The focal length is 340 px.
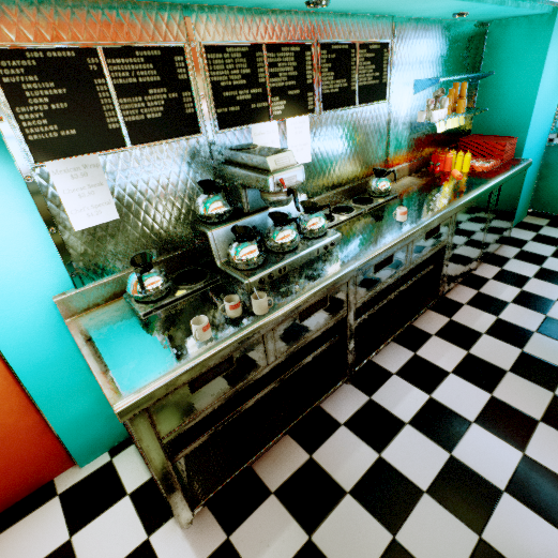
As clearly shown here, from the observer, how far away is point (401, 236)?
2.54 meters

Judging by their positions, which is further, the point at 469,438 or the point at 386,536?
the point at 469,438

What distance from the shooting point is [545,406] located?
245cm

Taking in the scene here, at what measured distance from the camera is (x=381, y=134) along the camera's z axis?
332 centimetres

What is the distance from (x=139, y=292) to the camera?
1.95 metres

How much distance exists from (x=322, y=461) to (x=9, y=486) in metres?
1.99

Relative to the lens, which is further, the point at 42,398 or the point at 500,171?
the point at 500,171

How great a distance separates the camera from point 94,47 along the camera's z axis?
1701 millimetres

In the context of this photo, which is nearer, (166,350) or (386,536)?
(166,350)

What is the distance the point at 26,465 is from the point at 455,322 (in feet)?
11.8

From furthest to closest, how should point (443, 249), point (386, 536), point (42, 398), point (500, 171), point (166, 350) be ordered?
point (500, 171)
point (443, 249)
point (42, 398)
point (386, 536)
point (166, 350)

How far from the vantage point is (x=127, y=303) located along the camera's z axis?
211cm

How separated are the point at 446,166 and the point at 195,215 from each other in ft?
9.90

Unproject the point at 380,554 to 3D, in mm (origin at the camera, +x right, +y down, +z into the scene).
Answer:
(558, 1488, 1874)

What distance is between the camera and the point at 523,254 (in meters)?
4.28

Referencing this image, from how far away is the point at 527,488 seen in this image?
2025 mm

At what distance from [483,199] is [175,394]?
11.3 ft

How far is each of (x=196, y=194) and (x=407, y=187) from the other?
7.41ft

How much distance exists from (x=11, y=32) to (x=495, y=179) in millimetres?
3953

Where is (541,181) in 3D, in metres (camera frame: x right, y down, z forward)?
(4.05, -1.51, 4.94)

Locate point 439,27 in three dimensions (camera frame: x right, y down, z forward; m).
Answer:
(1.66, -2.59, 3.32)

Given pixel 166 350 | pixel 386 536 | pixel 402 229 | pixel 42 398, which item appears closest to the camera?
pixel 166 350

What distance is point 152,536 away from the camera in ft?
6.95
